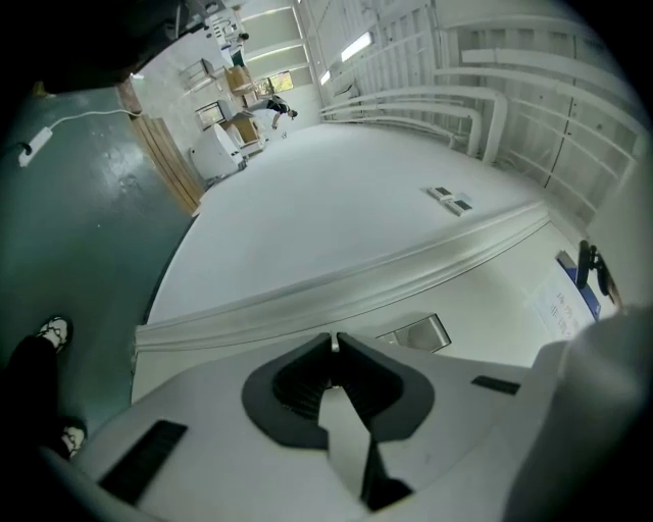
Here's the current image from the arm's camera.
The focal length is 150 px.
**Question:** Which one is more in the foreground, point (425, 174) or point (457, 303)?
a) point (457, 303) b) point (425, 174)
**Answer:** a) point (457, 303)

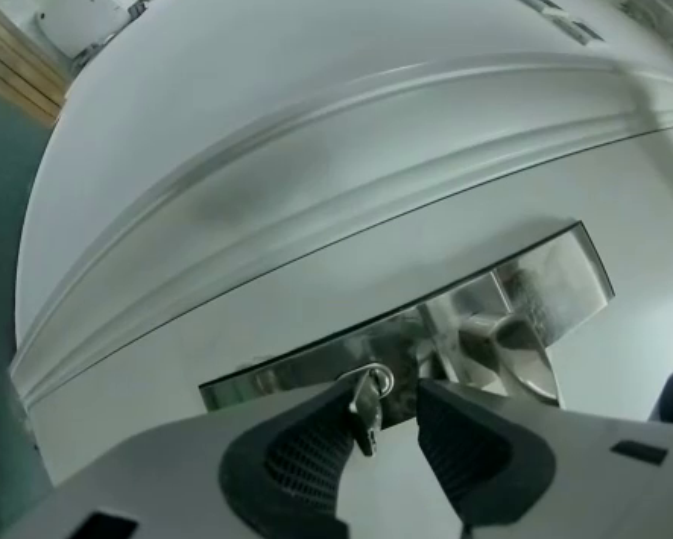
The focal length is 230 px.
**Question:** Which one is more in the foreground, the steel lock plate at pixel (298, 368) or point (239, 123)?
a) the steel lock plate at pixel (298, 368) b) point (239, 123)
**Answer:** a) the steel lock plate at pixel (298, 368)

